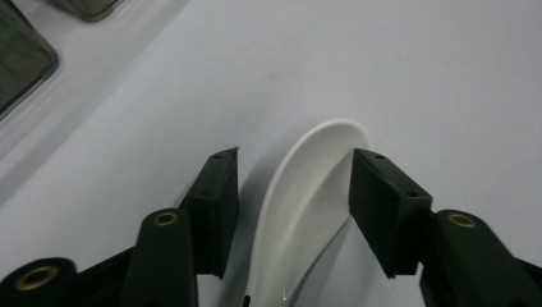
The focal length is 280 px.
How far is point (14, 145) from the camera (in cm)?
11.8
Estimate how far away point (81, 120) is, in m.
0.12
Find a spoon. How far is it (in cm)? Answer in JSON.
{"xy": [307, 211], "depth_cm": 9.1}
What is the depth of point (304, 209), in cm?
9.2
